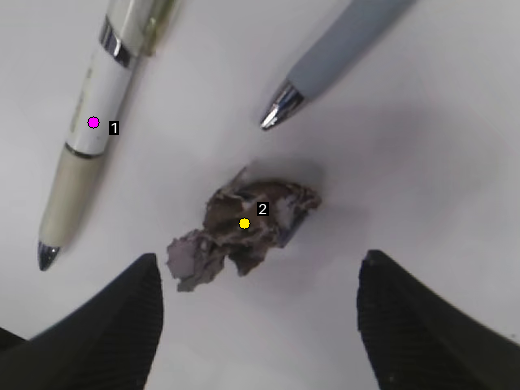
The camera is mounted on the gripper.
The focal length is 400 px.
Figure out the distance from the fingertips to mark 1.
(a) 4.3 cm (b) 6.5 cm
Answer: b
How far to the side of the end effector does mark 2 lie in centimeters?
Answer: Left by 0.4 cm.
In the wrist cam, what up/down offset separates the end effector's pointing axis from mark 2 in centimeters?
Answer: Up by 1.1 cm.
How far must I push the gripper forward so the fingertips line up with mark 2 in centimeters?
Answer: 0.5 cm.
